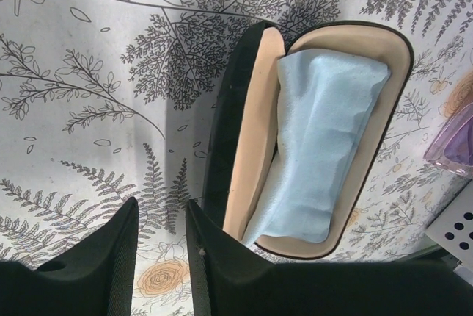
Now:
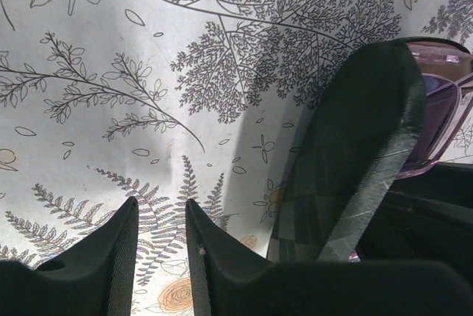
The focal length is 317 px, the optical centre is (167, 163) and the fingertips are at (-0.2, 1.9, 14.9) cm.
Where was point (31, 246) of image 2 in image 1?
[5, 240]
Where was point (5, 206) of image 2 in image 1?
out of view
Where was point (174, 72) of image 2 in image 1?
[125, 64]
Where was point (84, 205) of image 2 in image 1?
[53, 197]
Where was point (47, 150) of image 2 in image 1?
[10, 146]
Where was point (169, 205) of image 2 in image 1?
[136, 192]
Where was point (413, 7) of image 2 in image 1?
out of view
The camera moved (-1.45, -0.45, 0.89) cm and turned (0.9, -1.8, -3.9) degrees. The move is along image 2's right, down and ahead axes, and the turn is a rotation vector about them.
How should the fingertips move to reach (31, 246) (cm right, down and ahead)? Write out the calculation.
Same point in image 1: (5, 240)
Lens distortion: small
Corrected for the turn = (5, 240) rotated by (-0.9, 1.8, 3.9) degrees = (12, 233)
Shift in x = 12 - 31 = -19 px
Pixels from centre = 12 - 167 = -155 px
Depth = (focal length · move right - pixels from centre · move ahead) / shift = (317 · (-1.45) - (-155) · 0.89) / (-19) = (-459.65 - (-137.95)) / (-19) = -321.7 / (-19) = 16.9 cm
Right of the camera = (x - centre x) · depth / focal length = (31 - 167) · 16.9 / 317 = -7.3 cm
Down from the camera = (y - centre y) · depth / focal length = (246 - 163) · 16.9 / 317 = 4.4 cm
Offset = (right, down, depth) - fingertips = (-7.3, 4.4, 16.9) - (-0.2, 1.9, 14.9) = (-7.1, 2.5, 2.0) cm
Would closing now pinch that exact spot? no
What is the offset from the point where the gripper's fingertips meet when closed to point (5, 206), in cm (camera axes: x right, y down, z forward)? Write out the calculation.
Same point in image 1: out of view, so can't triangulate
Depth ≈ 14.4 cm
Right of the camera = (x - centre x) · depth / focal length = (5 - 167) · 14.4 / 317 = -7.4 cm
Down from the camera = (y - centre y) · depth / focal length = (206 - 163) · 14.4 / 317 = 2.0 cm
Offset = (right, down, depth) - fingertips = (-7.4, 2.0, 14.4) - (-0.2, 1.9, 14.9) = (-7.2, 0.1, -0.5) cm
Would closing now pinch that exact spot? no
